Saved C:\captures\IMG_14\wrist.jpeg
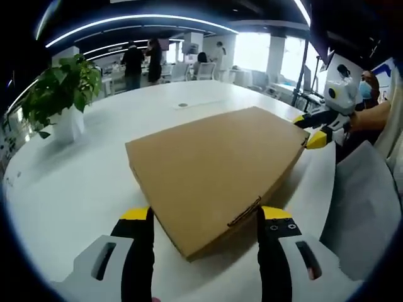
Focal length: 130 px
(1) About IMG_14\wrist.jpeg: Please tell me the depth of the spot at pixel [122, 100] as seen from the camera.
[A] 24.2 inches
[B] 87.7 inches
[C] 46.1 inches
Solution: A
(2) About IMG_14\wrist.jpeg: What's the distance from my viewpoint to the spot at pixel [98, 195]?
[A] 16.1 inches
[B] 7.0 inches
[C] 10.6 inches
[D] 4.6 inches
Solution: B
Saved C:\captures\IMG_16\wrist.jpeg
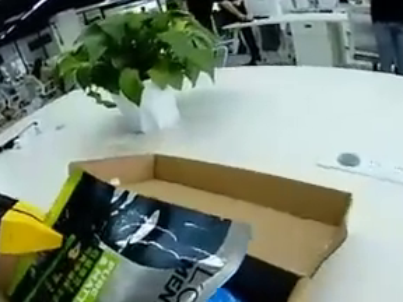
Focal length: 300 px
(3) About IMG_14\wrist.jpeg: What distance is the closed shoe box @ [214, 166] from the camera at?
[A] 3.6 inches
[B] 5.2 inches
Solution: B
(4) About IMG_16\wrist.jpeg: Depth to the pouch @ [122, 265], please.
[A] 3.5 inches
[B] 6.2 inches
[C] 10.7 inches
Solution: B
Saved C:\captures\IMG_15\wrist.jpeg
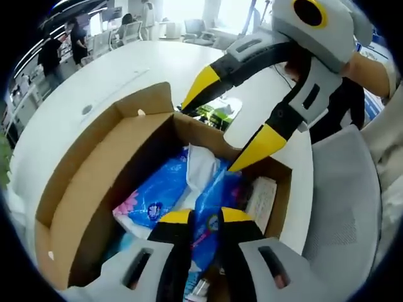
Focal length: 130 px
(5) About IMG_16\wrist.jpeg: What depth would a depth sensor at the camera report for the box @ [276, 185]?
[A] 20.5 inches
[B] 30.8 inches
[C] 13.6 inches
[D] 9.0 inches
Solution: C
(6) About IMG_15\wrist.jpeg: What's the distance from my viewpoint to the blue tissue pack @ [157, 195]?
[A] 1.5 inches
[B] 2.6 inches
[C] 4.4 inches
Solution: C
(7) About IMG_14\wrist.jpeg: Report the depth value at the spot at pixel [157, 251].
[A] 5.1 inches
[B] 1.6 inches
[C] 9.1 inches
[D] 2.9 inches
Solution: A
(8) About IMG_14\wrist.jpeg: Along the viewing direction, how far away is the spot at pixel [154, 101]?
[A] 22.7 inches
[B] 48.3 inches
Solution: A
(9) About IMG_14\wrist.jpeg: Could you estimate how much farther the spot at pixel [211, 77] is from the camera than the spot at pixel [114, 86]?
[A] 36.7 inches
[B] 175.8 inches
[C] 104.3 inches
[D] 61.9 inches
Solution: A
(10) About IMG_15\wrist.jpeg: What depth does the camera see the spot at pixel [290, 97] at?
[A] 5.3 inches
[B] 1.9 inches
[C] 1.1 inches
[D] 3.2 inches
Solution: D
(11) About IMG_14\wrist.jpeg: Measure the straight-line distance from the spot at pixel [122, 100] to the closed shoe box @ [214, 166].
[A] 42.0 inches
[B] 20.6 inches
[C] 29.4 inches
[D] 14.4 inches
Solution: C
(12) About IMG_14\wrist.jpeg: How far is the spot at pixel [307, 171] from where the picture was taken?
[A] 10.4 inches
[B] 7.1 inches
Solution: A
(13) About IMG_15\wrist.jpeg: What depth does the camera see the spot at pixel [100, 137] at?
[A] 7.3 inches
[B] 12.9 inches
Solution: A
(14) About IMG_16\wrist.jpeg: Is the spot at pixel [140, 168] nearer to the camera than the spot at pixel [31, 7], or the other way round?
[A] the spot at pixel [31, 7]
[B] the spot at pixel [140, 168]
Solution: B
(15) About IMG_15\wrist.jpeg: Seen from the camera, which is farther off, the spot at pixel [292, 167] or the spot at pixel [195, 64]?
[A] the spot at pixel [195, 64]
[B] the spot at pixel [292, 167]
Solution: A
